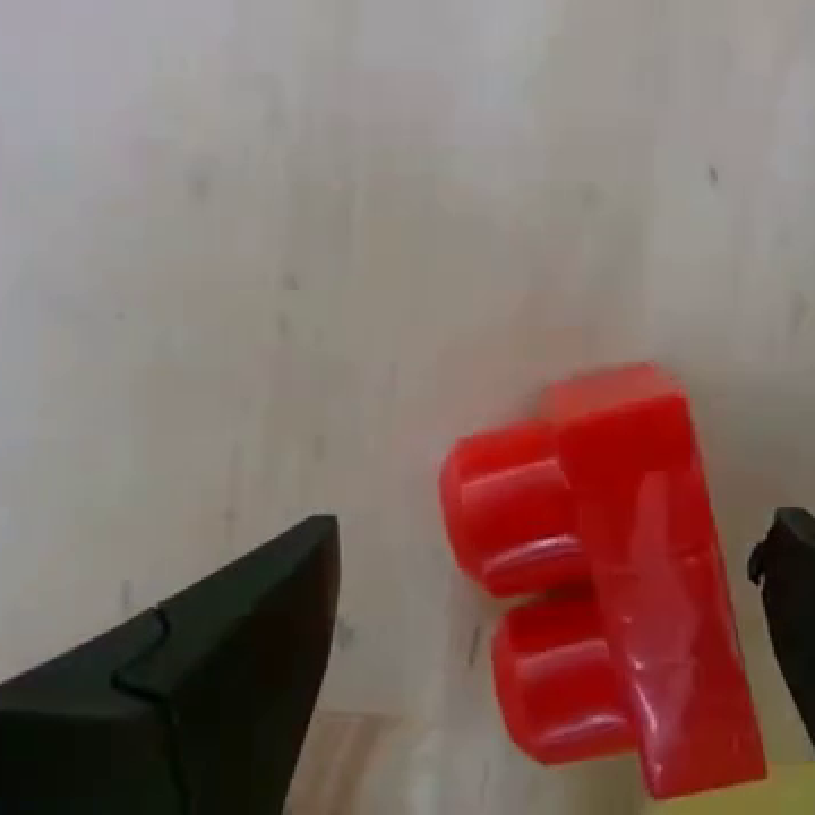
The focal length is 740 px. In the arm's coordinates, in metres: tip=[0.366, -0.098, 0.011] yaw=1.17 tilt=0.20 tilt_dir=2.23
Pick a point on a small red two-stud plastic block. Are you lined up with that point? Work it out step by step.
Small red two-stud plastic block: at (576, 501)
Where the gripper would land: (547, 542)
Offset right in the picture ~ 0.003 m
Offset up in the picture ~ 0.008 m
Picture right, in the arm's axes = (cos(yaw), sin(yaw)) = (cos(1.17), sin(1.17)) = (0.390, 0.921)
Picture up, in the arm's axes = (-sin(yaw), cos(yaw)) = (-0.921, 0.390)
Move = offset right * picture right + offset up * picture up = 0.003 * (0.390, 0.921) + 0.008 * (-0.921, 0.390) = (-0.006, 0.006) m
Target = tip + move = (0.366, -0.098) + (-0.006, 0.006) = (0.360, -0.092) m
Distance to move = sqrt((-0.006)**2 + 0.006**2) = 0.008 m
Lined up (within 0.02 m)? 0.008 < 0.02, so yes
